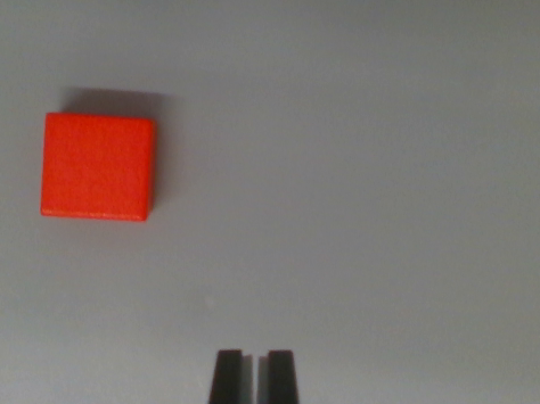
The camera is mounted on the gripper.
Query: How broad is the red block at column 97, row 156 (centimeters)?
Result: 4.4 centimeters
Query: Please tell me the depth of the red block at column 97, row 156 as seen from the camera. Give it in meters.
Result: 0.293 meters
